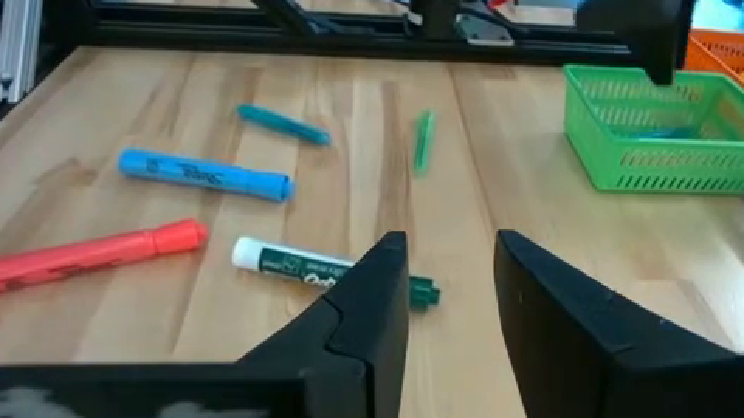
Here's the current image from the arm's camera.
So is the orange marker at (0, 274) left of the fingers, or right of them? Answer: I'm going with left.
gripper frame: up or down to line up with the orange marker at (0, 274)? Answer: To aim directly at the orange marker at (0, 274), the end effector must shift, in its own frame, down.
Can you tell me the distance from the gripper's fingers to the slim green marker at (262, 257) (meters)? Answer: I estimate 0.204m.
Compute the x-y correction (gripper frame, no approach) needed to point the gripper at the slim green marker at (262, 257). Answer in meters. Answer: The gripper should go 0.096m to the left and 0.091m down.
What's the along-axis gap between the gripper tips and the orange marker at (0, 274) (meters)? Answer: Roughly 0.128m.
